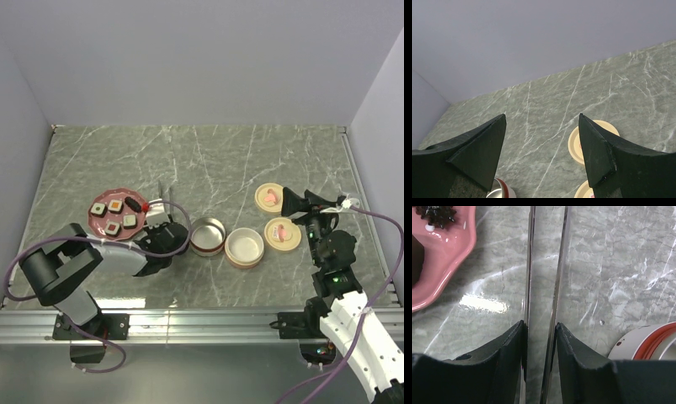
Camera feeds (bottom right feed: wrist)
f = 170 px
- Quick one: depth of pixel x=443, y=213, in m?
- 0.134 m
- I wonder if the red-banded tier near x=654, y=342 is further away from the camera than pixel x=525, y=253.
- nope
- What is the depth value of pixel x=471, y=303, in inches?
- 5.9 in
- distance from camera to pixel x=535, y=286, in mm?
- 163 mm
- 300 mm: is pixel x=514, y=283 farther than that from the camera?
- nope
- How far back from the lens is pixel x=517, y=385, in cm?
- 14.6 cm
